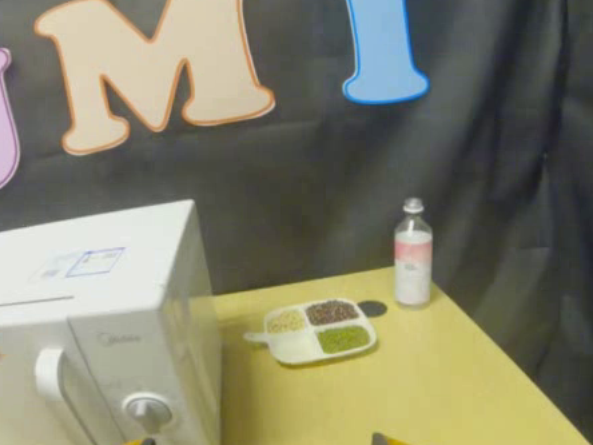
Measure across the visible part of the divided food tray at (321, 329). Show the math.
Real size ~ 18.2 cm
Opposite edges: (255, 341), (371, 322)
Size in the image = sqrt((371 - 255)**2 + (341 - 322)**2) = 118 px
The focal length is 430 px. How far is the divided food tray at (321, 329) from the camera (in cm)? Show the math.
Depth = focal length * real size / size in the image = 430 * 18.2 / 118 = 66.3 cm
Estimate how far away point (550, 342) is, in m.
0.802
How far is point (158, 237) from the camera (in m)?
0.436
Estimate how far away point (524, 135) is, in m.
0.666
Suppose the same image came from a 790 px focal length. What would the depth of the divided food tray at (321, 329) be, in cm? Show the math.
Depth = focal length * real size / size in the image = 790 * 18.2 / 118 = 121.8 cm
